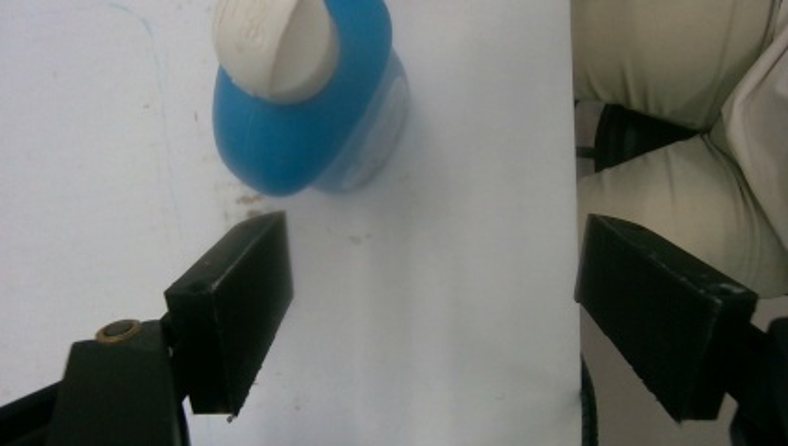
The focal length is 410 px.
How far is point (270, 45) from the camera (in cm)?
10.0
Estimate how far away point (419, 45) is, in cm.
28.4
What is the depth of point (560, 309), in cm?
30.1
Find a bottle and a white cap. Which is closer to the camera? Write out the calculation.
Bottle: pixel (311, 93), depth ≈ 11.9 cm
White cap: pixel (274, 34), depth ≈ 9.9 cm
Compare the depths: 9.9 < 11.9
Closer to the camera: white cap
